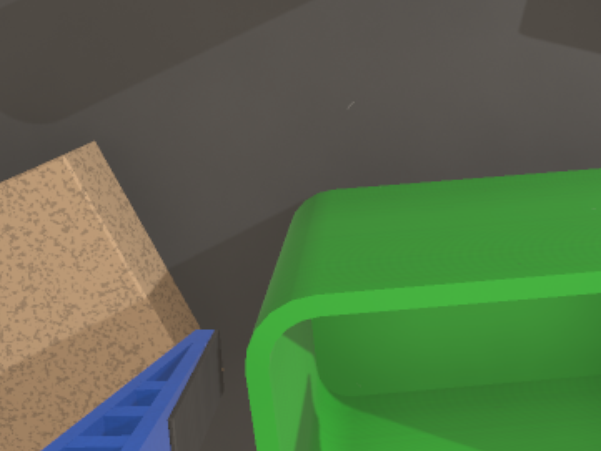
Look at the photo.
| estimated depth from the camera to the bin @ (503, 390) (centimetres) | 23.4 |
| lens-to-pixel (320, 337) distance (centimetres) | 23.9 |
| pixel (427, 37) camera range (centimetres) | 20.6 |
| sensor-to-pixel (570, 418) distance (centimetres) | 21.2 |
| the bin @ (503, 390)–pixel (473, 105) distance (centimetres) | 10.6 |
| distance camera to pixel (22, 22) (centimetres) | 21.7 |
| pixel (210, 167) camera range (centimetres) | 22.6 |
